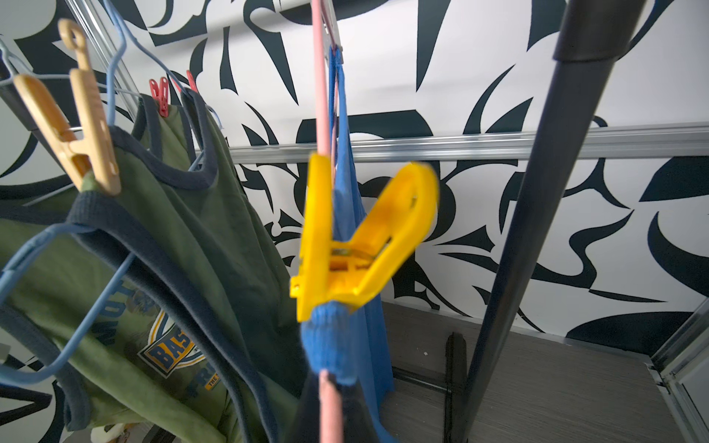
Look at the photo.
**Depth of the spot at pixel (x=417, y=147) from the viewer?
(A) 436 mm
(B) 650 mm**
(A) 436 mm

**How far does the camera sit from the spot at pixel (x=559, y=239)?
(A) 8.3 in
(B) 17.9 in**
(B) 17.9 in

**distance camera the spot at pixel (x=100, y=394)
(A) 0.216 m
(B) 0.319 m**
(B) 0.319 m

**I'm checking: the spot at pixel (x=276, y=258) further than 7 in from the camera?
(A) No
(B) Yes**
(B) Yes

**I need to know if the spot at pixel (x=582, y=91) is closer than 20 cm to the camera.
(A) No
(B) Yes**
(B) Yes

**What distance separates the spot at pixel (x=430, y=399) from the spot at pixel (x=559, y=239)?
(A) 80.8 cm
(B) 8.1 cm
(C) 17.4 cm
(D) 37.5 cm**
(D) 37.5 cm

